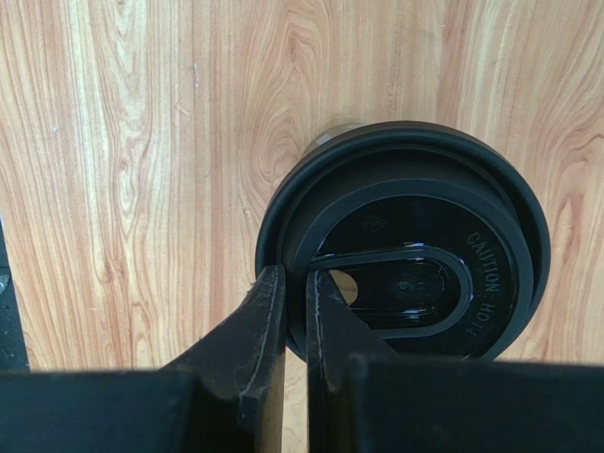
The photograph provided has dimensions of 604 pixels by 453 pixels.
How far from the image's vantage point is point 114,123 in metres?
0.282

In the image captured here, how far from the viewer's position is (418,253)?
0.143 meters

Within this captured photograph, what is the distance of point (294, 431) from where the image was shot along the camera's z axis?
1.242ft

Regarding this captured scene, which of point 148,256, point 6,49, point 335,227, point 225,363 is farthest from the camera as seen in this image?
point 148,256

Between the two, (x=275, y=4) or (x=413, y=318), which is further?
(x=275, y=4)

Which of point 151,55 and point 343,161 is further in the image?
point 151,55

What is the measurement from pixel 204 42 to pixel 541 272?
8.14 inches

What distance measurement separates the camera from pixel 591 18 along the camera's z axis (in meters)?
0.291

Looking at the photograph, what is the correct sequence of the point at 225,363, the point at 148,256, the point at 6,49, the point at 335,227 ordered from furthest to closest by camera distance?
the point at 148,256
the point at 6,49
the point at 335,227
the point at 225,363

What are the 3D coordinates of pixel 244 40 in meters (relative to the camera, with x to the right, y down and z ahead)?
(-0.031, -0.102, 0.273)

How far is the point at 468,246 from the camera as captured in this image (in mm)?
143

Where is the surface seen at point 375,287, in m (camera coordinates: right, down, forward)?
(0.022, 0.018, 0.153)

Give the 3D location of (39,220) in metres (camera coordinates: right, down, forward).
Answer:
(-0.157, -0.004, 0.297)

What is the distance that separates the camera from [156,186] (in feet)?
0.977

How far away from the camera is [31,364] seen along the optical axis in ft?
1.092

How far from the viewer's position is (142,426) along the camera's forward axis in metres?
0.032

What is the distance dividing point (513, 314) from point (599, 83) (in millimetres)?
227

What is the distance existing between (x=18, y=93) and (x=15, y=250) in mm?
95

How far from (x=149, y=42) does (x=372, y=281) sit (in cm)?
19.4

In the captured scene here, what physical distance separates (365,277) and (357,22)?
18.0cm

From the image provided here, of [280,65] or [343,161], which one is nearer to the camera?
[343,161]

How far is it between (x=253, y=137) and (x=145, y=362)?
0.563 ft

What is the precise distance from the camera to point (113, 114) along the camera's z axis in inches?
11.02
